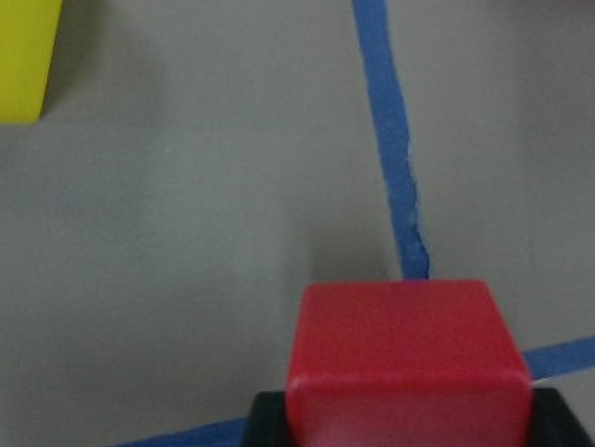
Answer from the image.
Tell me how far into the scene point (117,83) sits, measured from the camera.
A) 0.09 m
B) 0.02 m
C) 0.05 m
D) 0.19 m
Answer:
D) 0.19 m
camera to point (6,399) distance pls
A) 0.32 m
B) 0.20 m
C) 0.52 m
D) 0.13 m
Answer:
B) 0.20 m
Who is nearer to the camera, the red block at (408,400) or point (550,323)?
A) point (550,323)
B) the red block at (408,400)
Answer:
B) the red block at (408,400)
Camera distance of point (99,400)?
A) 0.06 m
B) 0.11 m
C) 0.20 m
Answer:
C) 0.20 m
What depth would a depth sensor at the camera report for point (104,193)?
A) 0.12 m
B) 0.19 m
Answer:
B) 0.19 m
